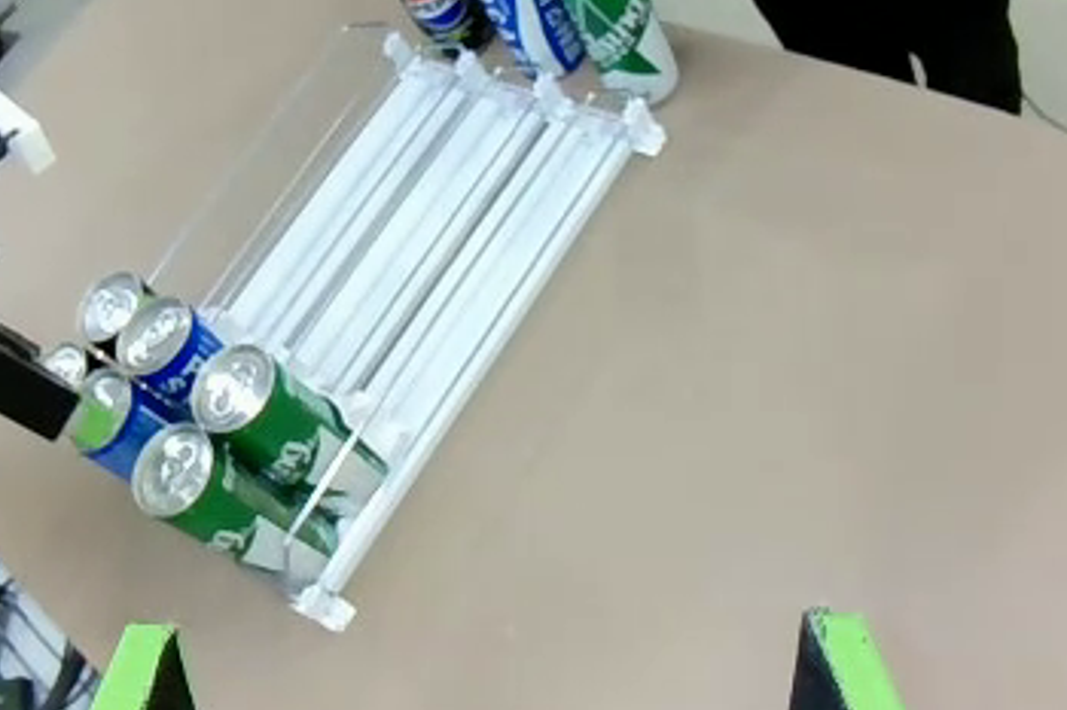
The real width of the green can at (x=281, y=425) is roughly 5 cm.
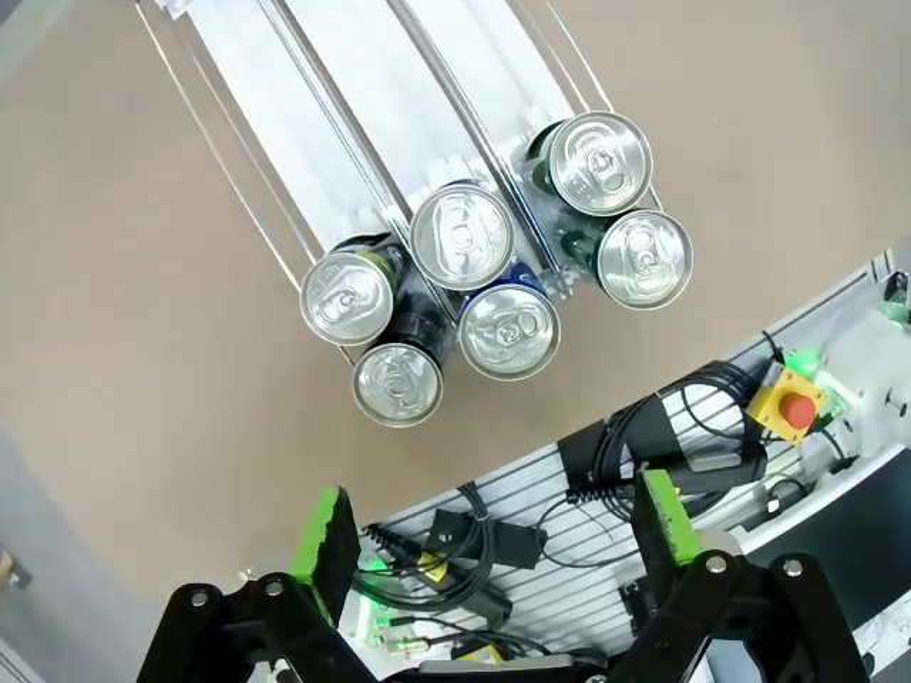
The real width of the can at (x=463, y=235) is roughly 5 cm.
